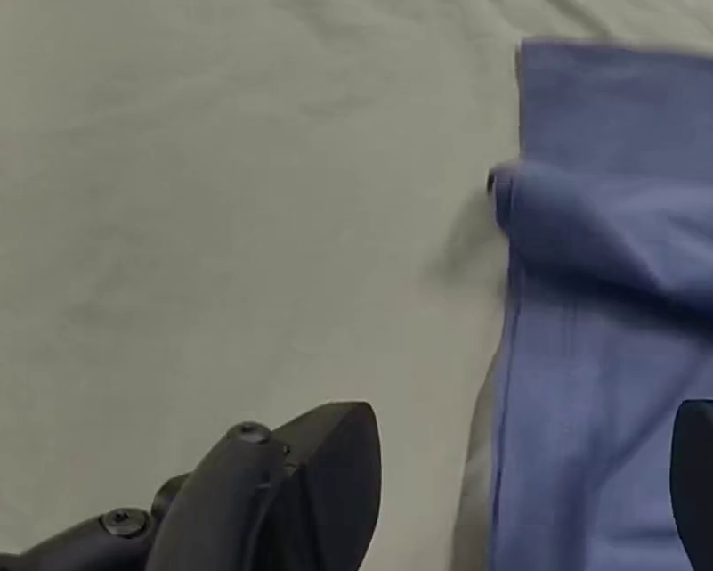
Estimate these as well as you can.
**Question:** Camera distance of pixel (x=268, y=368)? Report lengths in centimeters. A rough figure will do.
**Answer:** It's roughly 19 cm from the lens.

**Question:** What distance separates pixel (x=210, y=127) from the camera? Report lengths in centimeters. A rough figure will do.
**Answer:** About 25 cm from the camera.

**Question:** Out of pixel (x=266, y=452) and pixel (x=232, y=77), which one is the farther away?
**Answer:** Pixel (x=232, y=77) is farther.

**Question:** i need the depth for pixel (x=315, y=234)
Report lengths in centimeters. A rough figure will do.
**Answer:** Close to 21 cm.

**Question:** What depth would a depth sensor at the camera report for pixel (x=104, y=56)? Report lengths in centimeters. A rough figure will do.
**Answer:** Around 31 cm.

**Question:** Please report the distance between the lens and pixel (x=255, y=54). Report lengths in centimeters. A rough figure will do.
**Answer:** About 28 cm.

**Question:** Based on this photo, what's the distance between pixel (x=315, y=234) and pixel (x=104, y=56)? Report lengths in centimeters. A rough figure will do.
**Answer:** My estimate is 23 cm.

